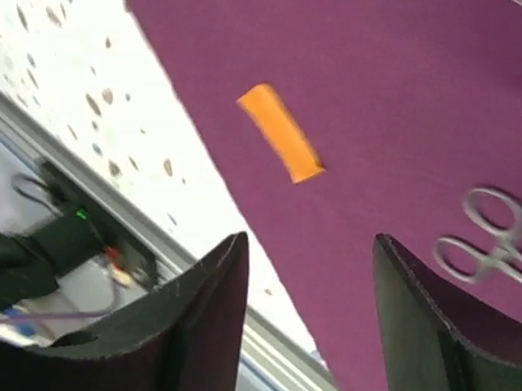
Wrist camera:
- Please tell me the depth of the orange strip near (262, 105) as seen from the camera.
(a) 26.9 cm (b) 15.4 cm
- (a)
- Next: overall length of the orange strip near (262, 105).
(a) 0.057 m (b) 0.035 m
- (a)
